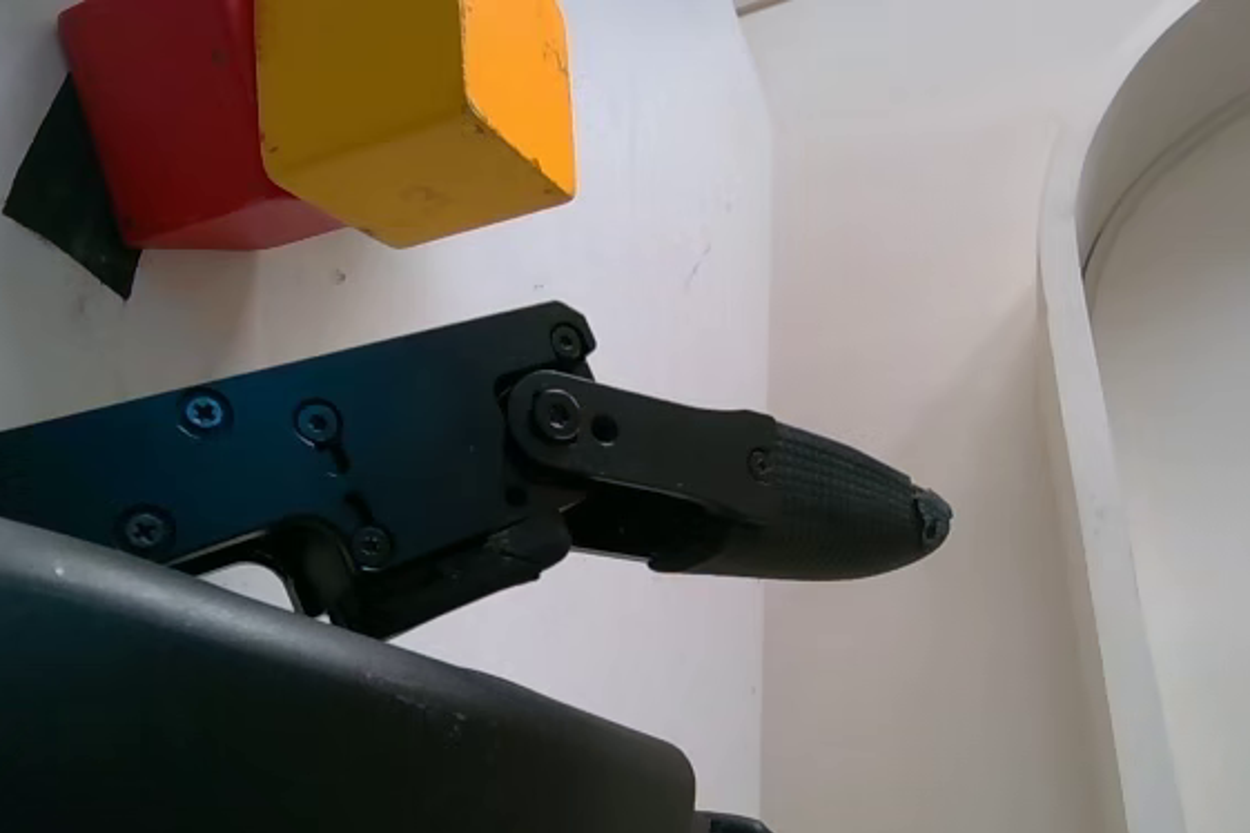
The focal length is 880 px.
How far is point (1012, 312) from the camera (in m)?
0.719
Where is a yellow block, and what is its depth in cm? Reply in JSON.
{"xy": [417, 116], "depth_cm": 15.8}
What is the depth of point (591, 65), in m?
0.457
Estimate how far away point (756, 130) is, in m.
0.784
